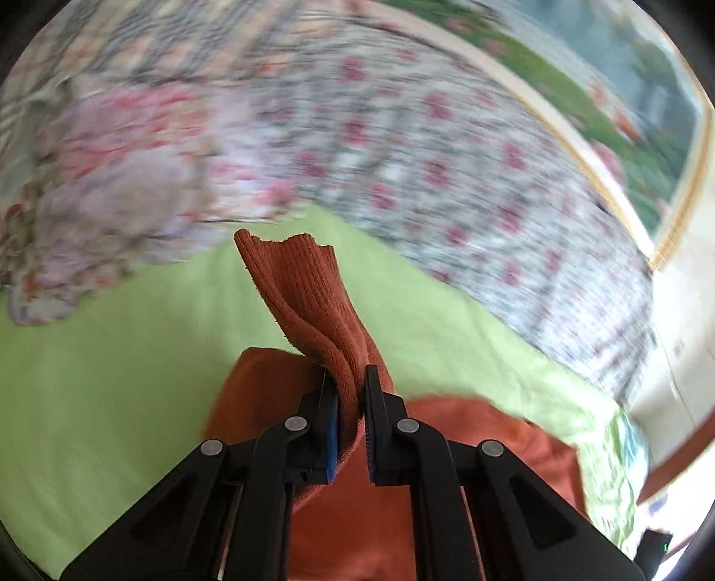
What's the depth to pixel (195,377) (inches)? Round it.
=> 8 inches
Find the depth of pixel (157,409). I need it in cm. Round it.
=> 17 centimetres
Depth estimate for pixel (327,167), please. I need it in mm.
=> 418 millimetres
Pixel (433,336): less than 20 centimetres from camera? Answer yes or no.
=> No
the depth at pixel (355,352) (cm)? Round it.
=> 11 centimetres
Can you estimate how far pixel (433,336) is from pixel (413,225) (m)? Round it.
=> 0.19 metres
